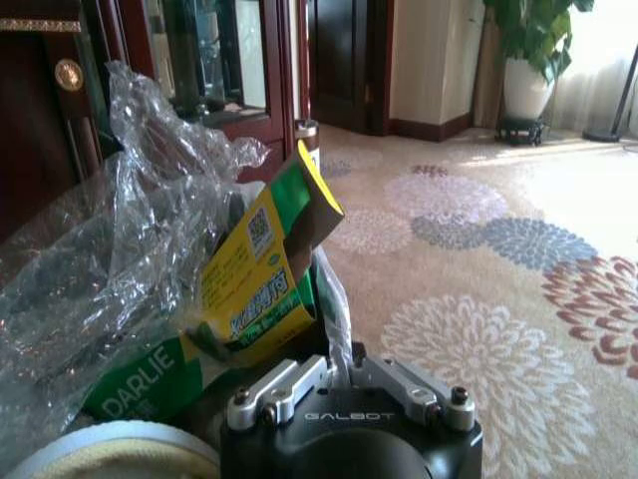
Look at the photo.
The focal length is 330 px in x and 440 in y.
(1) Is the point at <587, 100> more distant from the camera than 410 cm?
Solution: nope
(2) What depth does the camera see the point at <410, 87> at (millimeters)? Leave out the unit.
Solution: 2416
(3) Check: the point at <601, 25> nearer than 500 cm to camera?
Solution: yep
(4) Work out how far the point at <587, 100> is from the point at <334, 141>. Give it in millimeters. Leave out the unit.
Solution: 1888
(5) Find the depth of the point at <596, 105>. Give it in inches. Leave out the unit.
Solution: 92
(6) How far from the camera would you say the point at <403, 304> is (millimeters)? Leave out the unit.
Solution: 932
